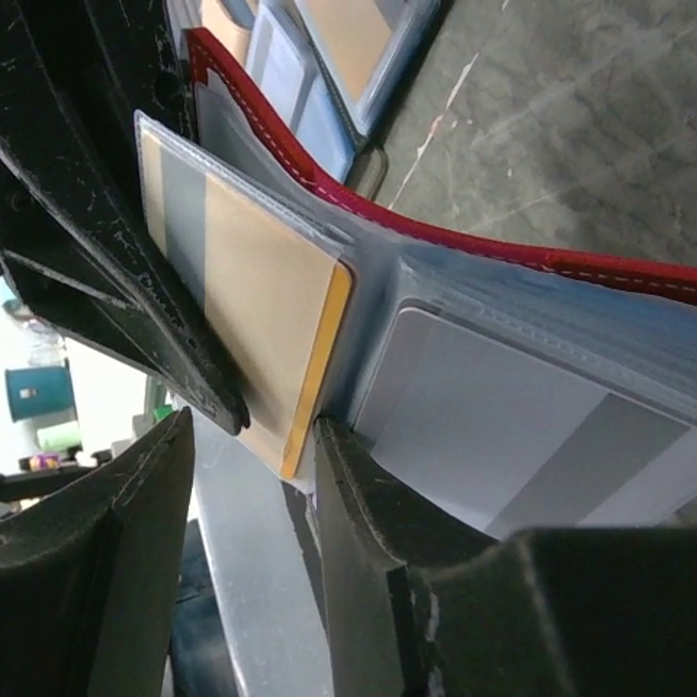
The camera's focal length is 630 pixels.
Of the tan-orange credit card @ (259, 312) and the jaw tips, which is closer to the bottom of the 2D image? The jaw tips.
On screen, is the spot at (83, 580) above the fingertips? No.
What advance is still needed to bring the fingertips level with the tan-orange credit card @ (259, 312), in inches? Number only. 0.4
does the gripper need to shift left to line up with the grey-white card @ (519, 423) No.
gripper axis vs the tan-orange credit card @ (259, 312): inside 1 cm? No.
